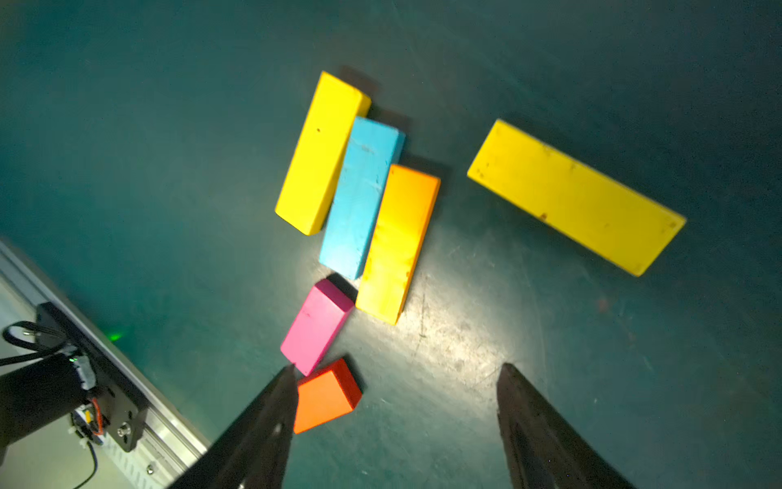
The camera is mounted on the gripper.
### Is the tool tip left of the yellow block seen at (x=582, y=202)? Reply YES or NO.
YES.

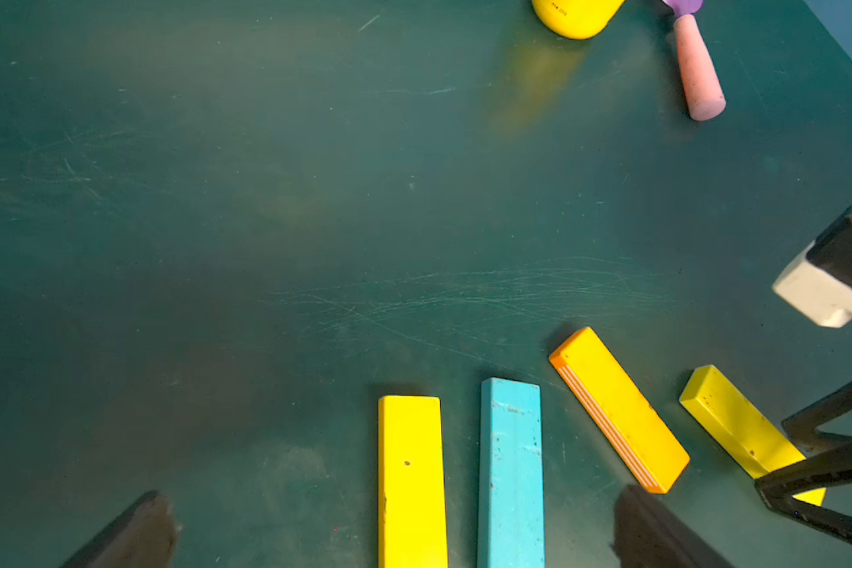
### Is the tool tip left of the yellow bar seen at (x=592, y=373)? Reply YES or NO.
YES.

